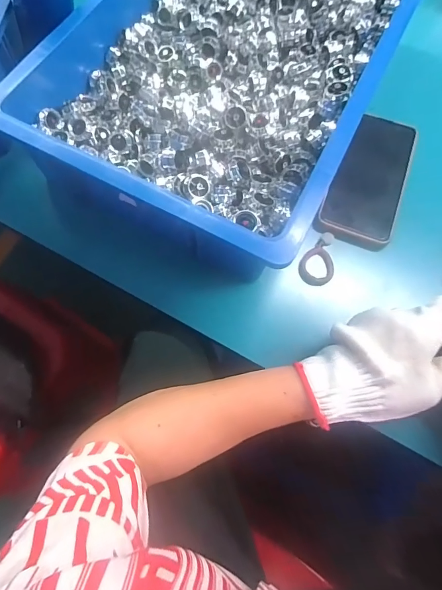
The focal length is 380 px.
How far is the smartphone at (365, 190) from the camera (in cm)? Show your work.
Opposite edges: (388, 121), (348, 242)
True size parallel to the image plane ≈ 14.2 cm
Size in pixels = √((388 − 348)² + (242 − 121)²) = 127 px
Depth = focal length × true size / size in pixels = 380 × 14.2 / 127 = 42.5 cm
